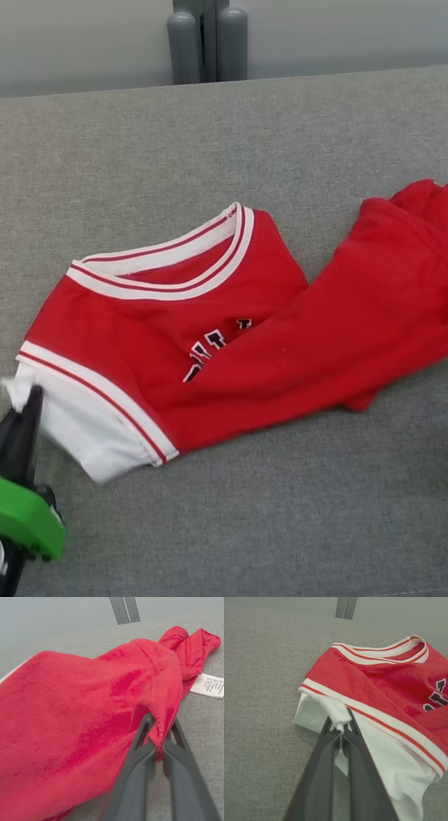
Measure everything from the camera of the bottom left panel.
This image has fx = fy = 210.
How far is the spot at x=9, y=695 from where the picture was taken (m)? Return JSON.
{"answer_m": 0.157}

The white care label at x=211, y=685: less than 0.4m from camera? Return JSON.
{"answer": true}

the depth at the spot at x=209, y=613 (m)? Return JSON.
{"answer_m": 0.297}

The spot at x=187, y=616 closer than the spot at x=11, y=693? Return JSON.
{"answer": false}

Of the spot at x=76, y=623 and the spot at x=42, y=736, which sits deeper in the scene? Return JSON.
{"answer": "spot at x=76, y=623"}

